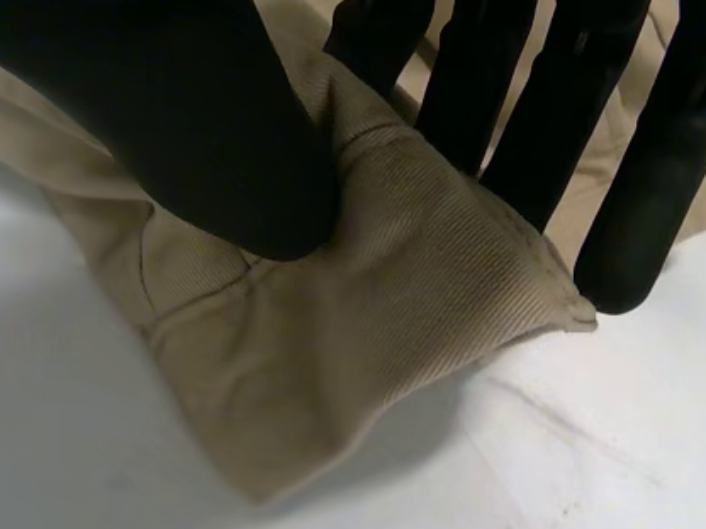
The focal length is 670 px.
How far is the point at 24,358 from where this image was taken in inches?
4.91

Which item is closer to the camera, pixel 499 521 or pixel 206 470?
pixel 206 470

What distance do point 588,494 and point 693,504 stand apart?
0.06 meters

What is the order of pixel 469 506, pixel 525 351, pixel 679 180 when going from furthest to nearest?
pixel 525 351 > pixel 469 506 > pixel 679 180

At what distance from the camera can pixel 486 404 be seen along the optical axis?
0.19m

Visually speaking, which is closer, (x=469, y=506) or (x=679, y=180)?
(x=679, y=180)

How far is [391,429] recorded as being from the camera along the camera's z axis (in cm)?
16.4

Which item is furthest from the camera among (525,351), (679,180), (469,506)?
(525,351)

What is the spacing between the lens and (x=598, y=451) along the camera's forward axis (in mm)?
208

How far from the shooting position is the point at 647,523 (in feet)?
0.66

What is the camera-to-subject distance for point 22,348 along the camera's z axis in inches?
4.95

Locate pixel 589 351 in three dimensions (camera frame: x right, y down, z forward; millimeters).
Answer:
(88, 33, 243)

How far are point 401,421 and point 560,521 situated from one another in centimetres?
5.7

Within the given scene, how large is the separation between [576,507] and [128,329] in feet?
0.43

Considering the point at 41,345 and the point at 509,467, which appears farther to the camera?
the point at 509,467

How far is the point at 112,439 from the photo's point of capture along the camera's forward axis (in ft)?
0.41

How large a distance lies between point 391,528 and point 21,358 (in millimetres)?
82

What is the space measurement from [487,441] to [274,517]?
7.2cm

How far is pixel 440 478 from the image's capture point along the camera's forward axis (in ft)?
0.53

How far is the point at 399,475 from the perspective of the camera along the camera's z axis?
156 millimetres

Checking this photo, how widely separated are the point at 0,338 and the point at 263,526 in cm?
6.0

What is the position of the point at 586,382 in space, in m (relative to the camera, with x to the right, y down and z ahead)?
(0.082, 0.042, 0.228)

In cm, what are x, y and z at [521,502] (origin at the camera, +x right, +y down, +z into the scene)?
(4.5, 6.4, 17.4)
